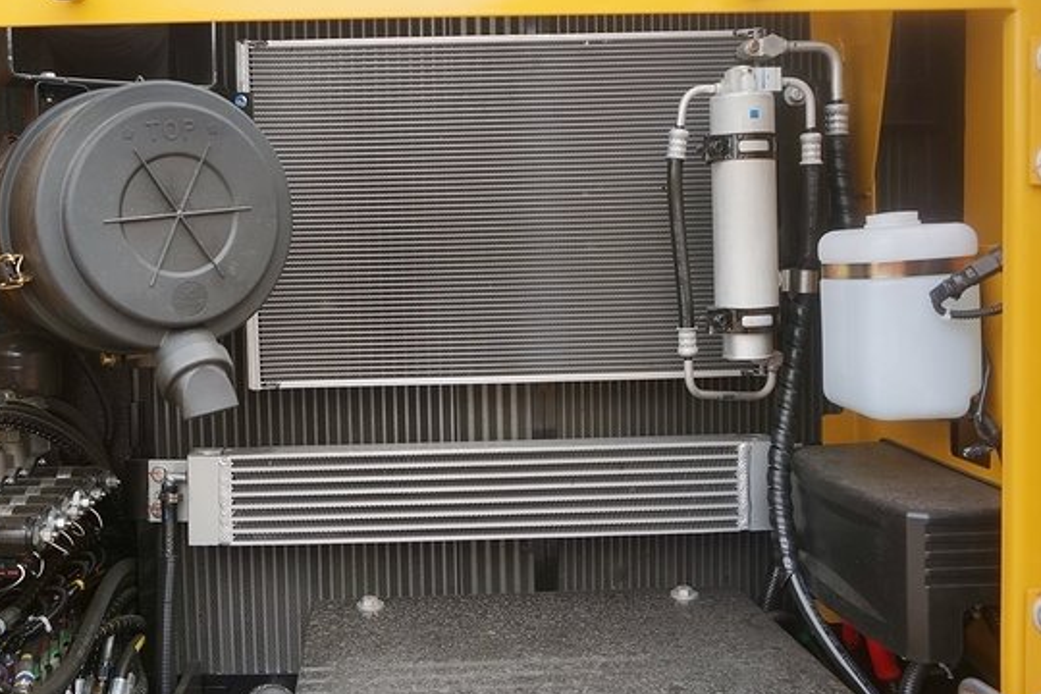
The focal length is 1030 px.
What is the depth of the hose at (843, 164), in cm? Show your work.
Opposite edges: (834, 100), (845, 227)
Physical size ≈ 13.1 cm
Size in pixels = √((845 − 834)² + (227 − 100)²) = 127 px
Distance = focal length × physical size / size in pixels = 1030 × 13.1 / 127 = 106.2 cm
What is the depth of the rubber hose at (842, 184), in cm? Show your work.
Opposite edges: (836, 132), (844, 227)
Physical size ≈ 9.9 cm
Size in pixels = √((844 − 836)² + (227 − 132)²) = 95 px
Distance = focal length × physical size / size in pixels = 1030 × 9.9 / 95 = 107.3 cm
